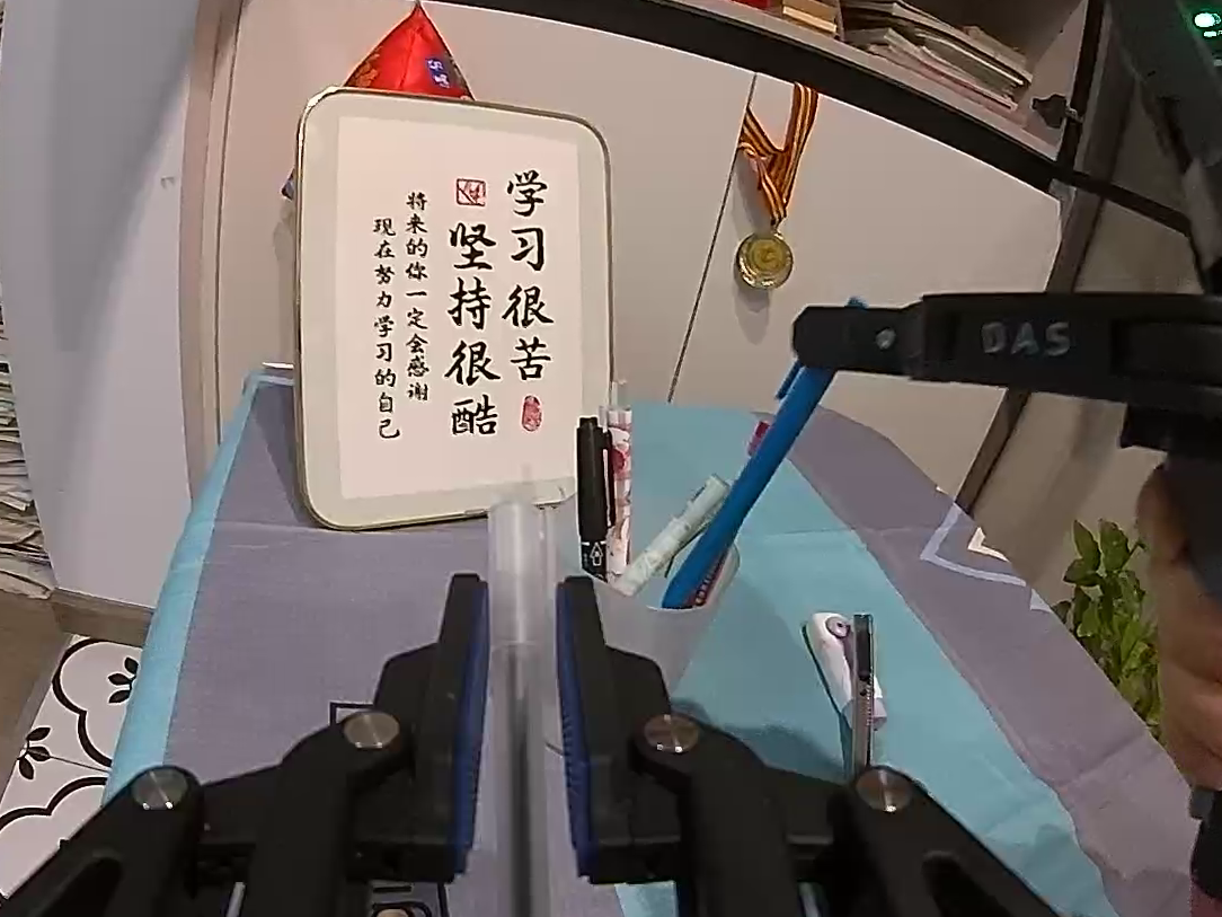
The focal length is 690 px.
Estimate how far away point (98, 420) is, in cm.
65.7
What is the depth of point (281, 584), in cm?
31.2
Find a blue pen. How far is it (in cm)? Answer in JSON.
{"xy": [805, 386], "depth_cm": 19.7}
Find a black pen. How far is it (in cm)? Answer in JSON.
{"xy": [592, 442], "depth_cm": 26.2}
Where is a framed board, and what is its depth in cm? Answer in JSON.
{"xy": [454, 351], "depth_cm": 37.7}
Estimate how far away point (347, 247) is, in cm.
34.5
